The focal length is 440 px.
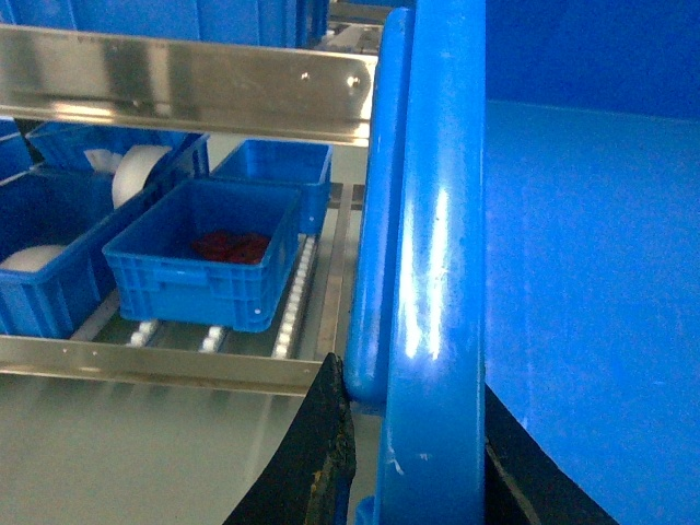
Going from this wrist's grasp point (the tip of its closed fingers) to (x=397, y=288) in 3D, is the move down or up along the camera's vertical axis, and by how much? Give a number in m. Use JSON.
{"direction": "up", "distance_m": 0.020}

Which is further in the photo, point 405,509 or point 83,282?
point 83,282

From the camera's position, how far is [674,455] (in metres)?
0.213

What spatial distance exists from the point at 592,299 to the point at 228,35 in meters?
0.471

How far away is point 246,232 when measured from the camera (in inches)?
47.22

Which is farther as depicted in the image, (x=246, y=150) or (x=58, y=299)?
(x=246, y=150)

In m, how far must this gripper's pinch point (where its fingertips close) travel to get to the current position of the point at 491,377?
0.138

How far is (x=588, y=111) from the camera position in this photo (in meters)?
0.282

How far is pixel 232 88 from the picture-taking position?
0.476m

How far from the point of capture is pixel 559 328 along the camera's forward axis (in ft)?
0.779

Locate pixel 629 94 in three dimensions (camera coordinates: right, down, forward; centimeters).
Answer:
(16.4, -10.9, 26.9)

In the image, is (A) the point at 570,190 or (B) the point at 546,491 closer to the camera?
(B) the point at 546,491

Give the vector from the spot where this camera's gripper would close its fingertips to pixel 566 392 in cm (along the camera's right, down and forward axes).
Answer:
(9.6, 3.9, 12.5)

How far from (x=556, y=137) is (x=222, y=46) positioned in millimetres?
346

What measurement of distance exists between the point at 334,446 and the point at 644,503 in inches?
7.90

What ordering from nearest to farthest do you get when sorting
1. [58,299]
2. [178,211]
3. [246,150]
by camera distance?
[58,299] → [178,211] → [246,150]

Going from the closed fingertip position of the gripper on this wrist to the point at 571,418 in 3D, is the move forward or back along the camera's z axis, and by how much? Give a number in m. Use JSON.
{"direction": "forward", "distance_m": 0.120}

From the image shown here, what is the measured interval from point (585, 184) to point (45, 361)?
3.156ft

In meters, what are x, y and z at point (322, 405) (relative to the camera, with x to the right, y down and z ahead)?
(-0.007, 0.025, 0.083)

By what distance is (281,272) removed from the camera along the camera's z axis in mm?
1013

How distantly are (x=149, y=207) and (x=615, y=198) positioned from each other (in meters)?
1.063

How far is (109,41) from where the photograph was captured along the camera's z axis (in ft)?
1.478

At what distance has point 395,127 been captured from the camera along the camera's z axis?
0.299 ft

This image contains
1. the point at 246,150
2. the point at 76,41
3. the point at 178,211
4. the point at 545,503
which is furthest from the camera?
the point at 246,150

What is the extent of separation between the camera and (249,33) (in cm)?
49.6

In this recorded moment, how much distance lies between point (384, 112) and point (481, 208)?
30 mm

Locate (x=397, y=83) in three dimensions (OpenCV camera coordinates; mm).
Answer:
(8, -39, 92)
